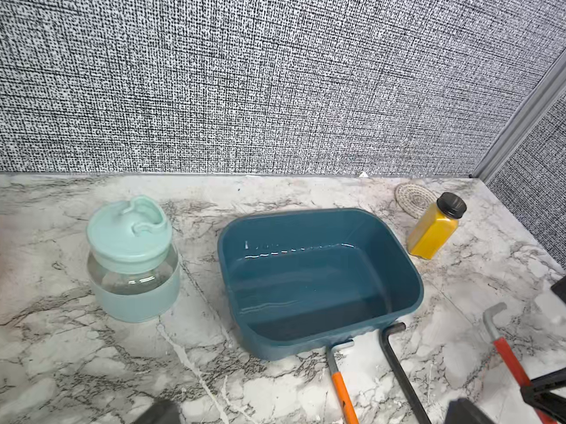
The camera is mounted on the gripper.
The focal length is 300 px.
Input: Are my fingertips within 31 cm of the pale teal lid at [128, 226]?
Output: Yes.
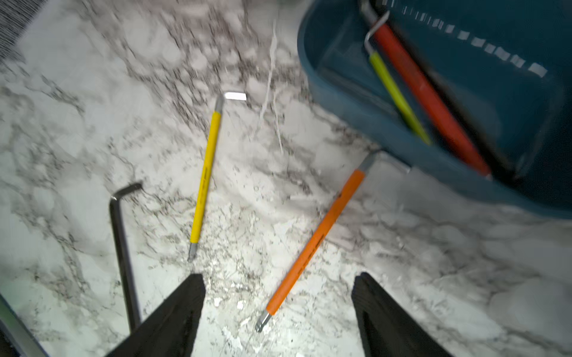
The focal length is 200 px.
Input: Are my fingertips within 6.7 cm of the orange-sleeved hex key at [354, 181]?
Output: No.
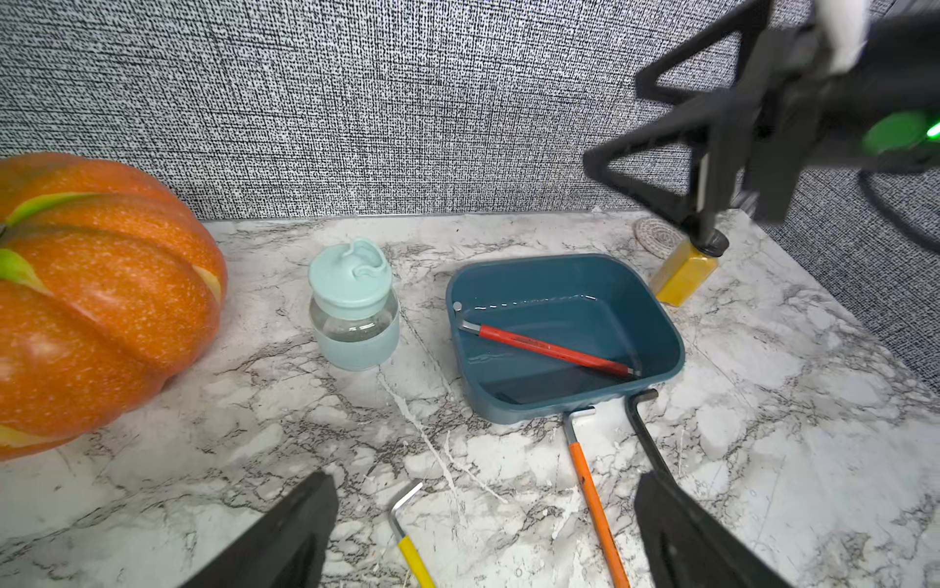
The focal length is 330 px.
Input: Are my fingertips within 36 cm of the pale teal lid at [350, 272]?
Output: Yes.
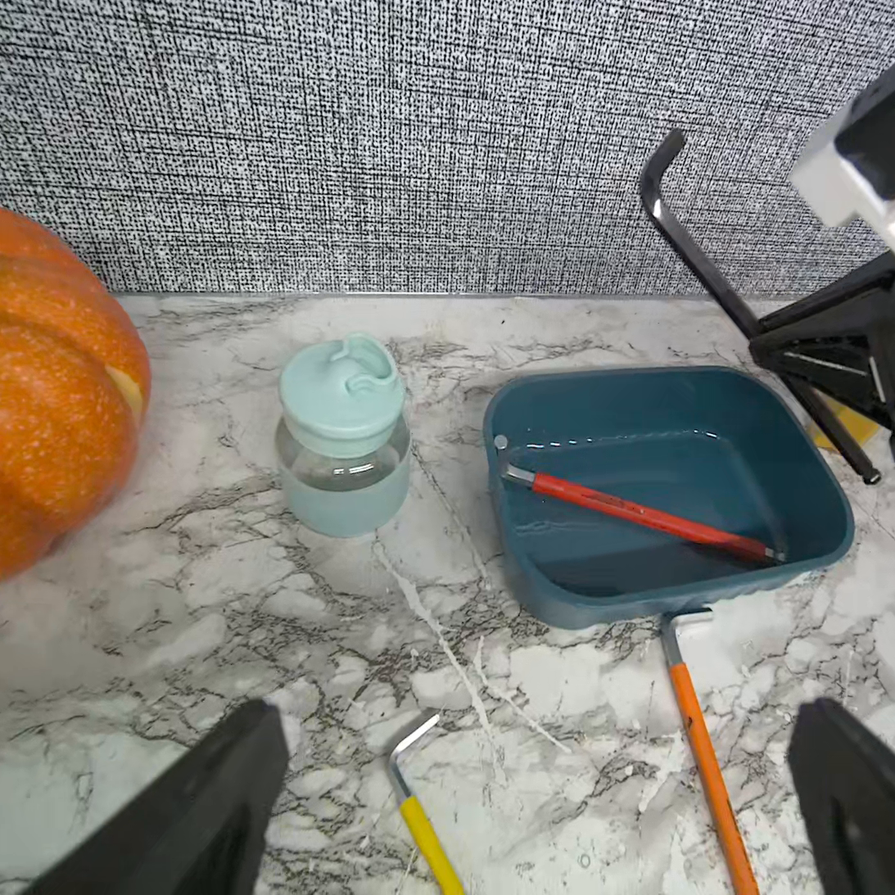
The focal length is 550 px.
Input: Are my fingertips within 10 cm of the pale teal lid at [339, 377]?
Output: No.
